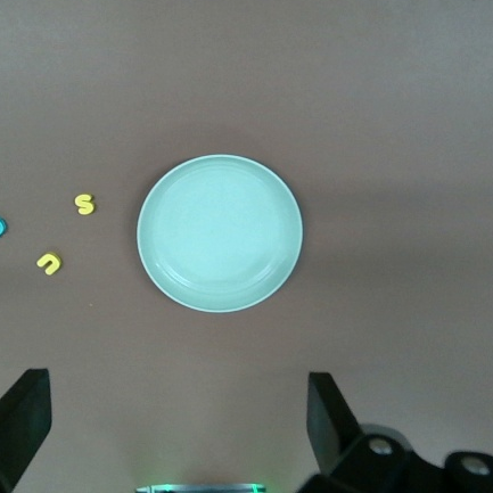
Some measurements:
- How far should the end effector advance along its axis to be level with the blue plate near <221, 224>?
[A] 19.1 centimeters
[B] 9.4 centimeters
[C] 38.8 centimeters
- C
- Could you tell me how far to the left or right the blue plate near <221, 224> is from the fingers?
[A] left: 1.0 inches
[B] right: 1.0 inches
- B
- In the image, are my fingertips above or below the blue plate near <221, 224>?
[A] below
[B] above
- A
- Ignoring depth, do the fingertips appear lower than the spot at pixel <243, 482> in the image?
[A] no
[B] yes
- A
